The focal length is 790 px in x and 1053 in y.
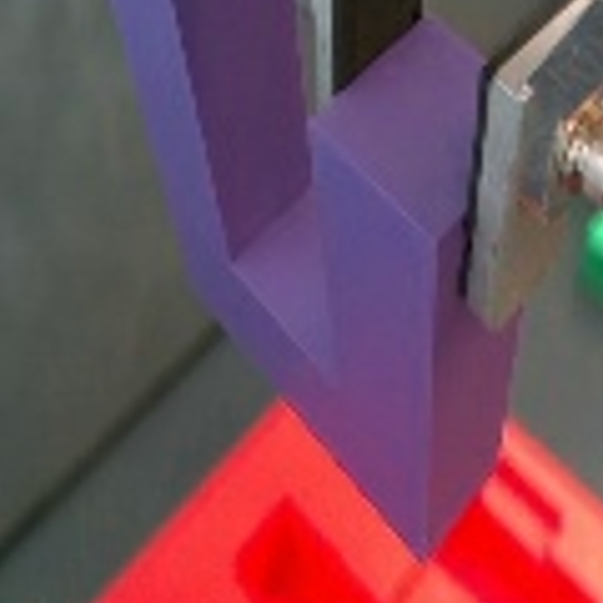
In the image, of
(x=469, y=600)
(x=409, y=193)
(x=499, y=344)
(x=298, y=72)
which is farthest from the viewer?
(x=469, y=600)

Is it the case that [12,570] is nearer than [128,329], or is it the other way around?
[12,570]

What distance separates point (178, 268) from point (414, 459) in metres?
0.323

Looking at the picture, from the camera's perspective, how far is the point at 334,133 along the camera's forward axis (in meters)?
0.144

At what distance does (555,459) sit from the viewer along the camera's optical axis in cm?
43.2

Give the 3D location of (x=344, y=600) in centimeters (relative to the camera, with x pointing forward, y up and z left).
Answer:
(36.5, -10.6, -2.0)

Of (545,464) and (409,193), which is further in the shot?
(545,464)

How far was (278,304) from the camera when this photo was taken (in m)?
0.210

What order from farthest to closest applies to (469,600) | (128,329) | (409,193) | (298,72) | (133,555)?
(128,329), (133,555), (469,600), (298,72), (409,193)

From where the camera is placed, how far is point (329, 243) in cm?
16.1

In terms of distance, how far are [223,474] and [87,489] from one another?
107 millimetres

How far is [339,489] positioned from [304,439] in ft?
0.092

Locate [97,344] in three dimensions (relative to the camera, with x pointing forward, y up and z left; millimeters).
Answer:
(459, -19, 114)

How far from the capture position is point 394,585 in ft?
1.139

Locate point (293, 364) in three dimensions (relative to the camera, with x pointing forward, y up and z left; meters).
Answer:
(0.214, -0.013, 0.002)

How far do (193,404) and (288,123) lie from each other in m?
0.284

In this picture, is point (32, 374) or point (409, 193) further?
point (32, 374)

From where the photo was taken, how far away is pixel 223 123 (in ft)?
0.629

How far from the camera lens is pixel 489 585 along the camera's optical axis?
0.389m

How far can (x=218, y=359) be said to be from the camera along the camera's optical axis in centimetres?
48.8

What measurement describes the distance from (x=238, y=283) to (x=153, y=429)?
264 mm

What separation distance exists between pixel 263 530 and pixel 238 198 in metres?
0.192

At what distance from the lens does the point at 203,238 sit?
224 millimetres
